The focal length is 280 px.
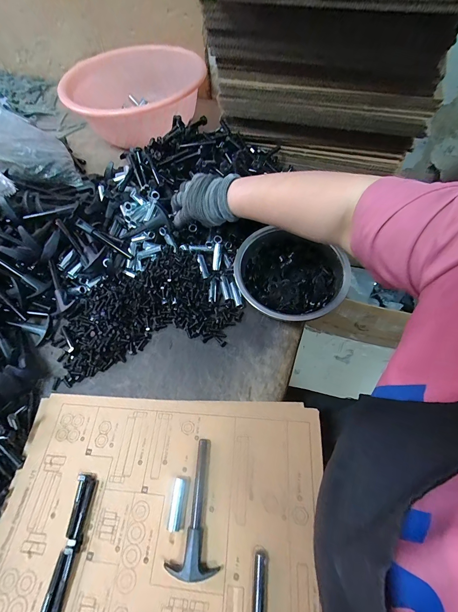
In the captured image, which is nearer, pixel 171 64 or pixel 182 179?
pixel 182 179

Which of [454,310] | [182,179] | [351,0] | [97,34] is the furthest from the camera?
[97,34]

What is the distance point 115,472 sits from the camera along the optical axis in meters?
0.35

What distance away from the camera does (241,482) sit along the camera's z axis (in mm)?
333

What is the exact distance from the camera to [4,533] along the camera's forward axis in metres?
0.33

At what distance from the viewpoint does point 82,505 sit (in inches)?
12.92

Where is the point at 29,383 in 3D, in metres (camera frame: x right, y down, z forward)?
(-0.307, 0.118, 0.427)

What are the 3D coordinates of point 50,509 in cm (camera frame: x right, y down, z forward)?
(-21.6, 24.5, 33.6)

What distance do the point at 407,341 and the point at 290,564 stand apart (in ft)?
0.86

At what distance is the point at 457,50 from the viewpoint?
22.72 inches

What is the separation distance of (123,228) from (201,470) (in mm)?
432

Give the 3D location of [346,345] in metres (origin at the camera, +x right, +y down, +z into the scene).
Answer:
(0.519, 0.172, 1.226)

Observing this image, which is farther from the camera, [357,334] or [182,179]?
[357,334]

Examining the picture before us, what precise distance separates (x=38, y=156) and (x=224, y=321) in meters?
0.60

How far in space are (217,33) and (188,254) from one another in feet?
1.28

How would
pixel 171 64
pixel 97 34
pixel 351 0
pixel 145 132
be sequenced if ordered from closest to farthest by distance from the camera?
pixel 351 0 → pixel 145 132 → pixel 171 64 → pixel 97 34

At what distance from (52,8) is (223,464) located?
1414mm

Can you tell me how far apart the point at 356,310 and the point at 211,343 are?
793 millimetres

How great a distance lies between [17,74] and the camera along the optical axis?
3.682ft

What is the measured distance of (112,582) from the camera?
29.6 cm

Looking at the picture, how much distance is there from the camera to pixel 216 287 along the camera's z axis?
1.643ft

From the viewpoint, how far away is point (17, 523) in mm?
330
